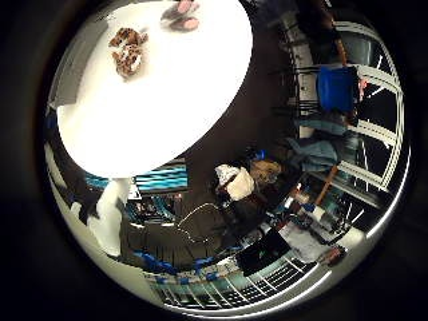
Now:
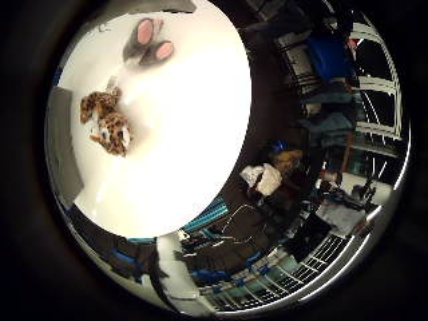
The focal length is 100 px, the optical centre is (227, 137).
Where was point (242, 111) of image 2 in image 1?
[230, 89]
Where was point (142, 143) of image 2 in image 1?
[143, 78]
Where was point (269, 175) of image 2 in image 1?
[242, 180]
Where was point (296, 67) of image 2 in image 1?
[303, 93]
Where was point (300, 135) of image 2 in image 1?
[285, 156]
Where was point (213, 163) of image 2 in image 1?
[189, 119]
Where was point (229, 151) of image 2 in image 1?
[206, 116]
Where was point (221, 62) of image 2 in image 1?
[228, 48]
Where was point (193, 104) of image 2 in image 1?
[193, 66]
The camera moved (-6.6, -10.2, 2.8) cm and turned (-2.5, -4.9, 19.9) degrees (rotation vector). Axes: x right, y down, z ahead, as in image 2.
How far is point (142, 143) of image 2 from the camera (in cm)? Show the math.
Same point in image 1: (143, 78)
Lens distortion: too large to triangulate
Estimated depth ≈ 18.9 cm
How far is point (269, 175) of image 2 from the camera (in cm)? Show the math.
Same point in image 1: (242, 180)
Lens distortion: too large to triangulate
Estimated depth ≈ 103.6 cm
